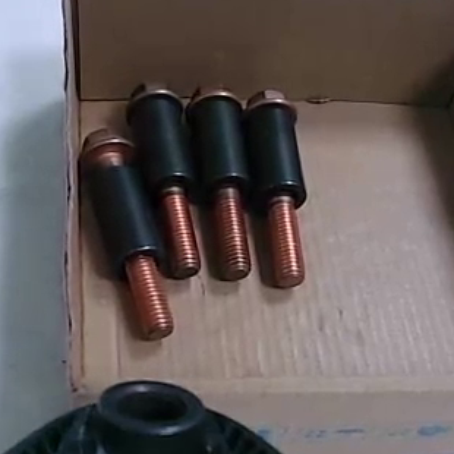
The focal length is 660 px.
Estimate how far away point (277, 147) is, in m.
0.223
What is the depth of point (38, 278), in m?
0.211
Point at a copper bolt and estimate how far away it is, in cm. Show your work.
Location: (283, 216)
Edge pixels: (280, 195), (290, 287)
Apparent span = sqrt((290 - 280)^2 + (287 - 195)^2) = 93 px
True span ≈ 3.2 cm
Depth = focal length * true span / apparent span = 660 * 3.2 / 93 = 22.7 cm
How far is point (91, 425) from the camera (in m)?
0.122
